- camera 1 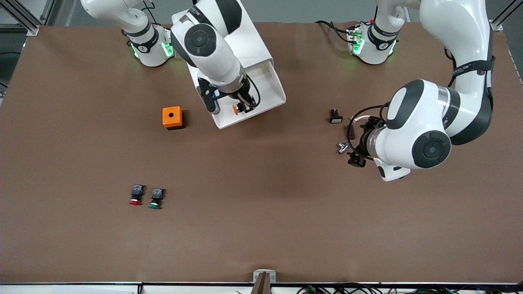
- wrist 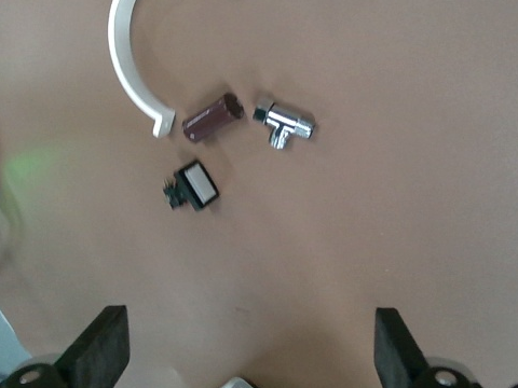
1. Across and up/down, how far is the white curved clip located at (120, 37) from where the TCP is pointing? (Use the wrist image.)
For a straight-on approach to the white curved clip located at (120, 37), shift the end effector 155 mm to the left and 180 mm up.
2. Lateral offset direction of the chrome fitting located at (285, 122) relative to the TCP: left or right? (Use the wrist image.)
Measured against the claw, the chrome fitting located at (285, 122) lies right.
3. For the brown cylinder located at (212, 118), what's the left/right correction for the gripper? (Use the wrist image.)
The arm's lateral step to align the jaws with the brown cylinder located at (212, 118) is 55 mm to the left.
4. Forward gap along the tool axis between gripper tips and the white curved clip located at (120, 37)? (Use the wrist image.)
Measured along the approach axis, the fingertips are short of the white curved clip located at (120, 37) by 288 mm.
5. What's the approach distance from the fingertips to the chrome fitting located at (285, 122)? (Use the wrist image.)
Along the gripper's pointing direction, the chrome fitting located at (285, 122) lies ahead of the fingertips by 240 mm.
